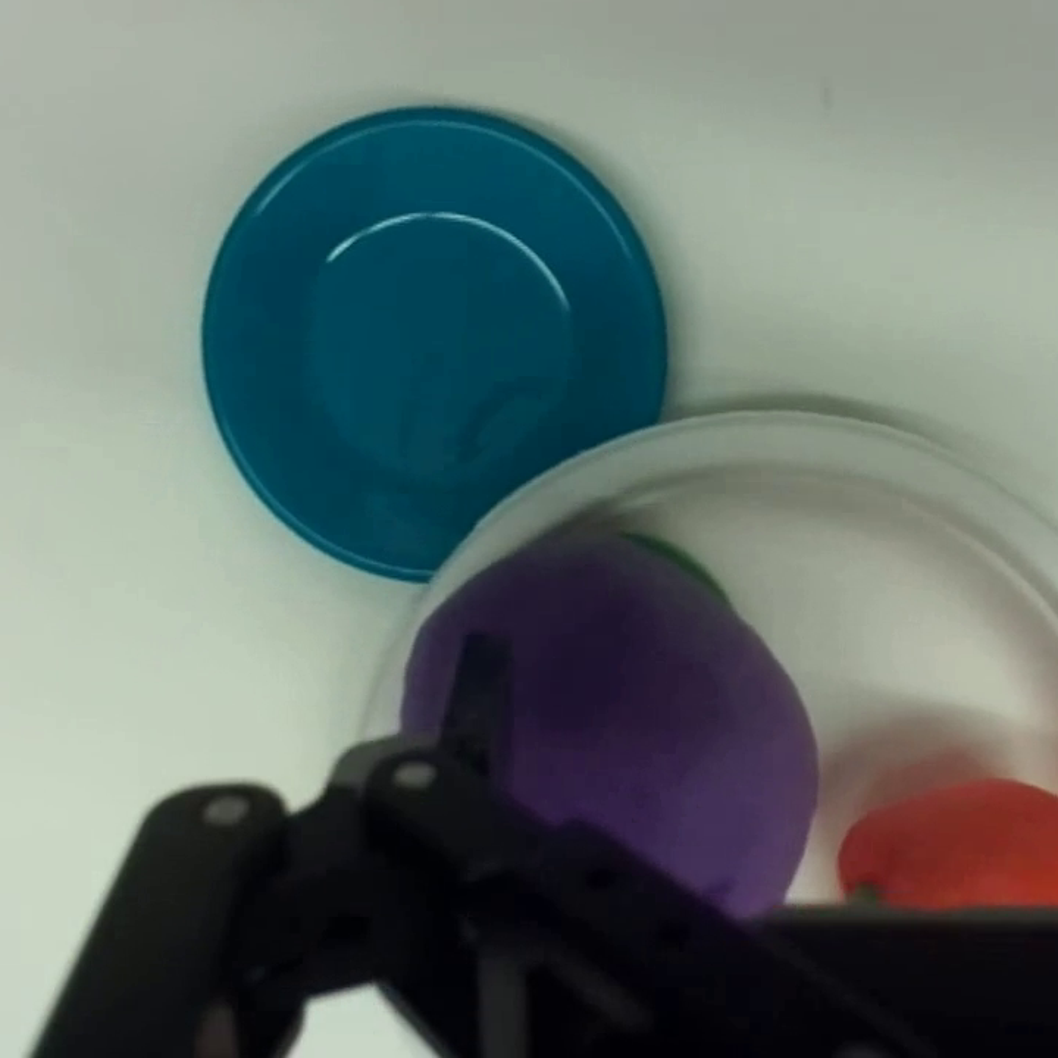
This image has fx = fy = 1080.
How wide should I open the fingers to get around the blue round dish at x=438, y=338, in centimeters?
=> roughly 9.9 cm
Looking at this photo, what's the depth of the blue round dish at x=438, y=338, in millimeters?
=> roughly 234 mm
